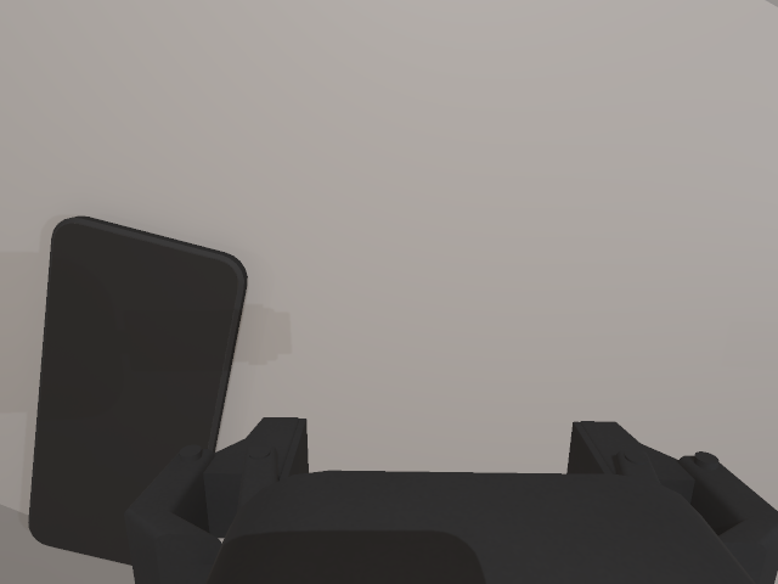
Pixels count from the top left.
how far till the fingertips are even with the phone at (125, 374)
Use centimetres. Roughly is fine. 8 cm.
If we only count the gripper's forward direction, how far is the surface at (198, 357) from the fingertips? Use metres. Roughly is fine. 0.08 m.
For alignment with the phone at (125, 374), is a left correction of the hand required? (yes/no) Yes.
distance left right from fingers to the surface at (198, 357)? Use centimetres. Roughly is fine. Left 9 cm.
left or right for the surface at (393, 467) Left.
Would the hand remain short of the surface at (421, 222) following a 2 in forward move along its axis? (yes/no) Yes.
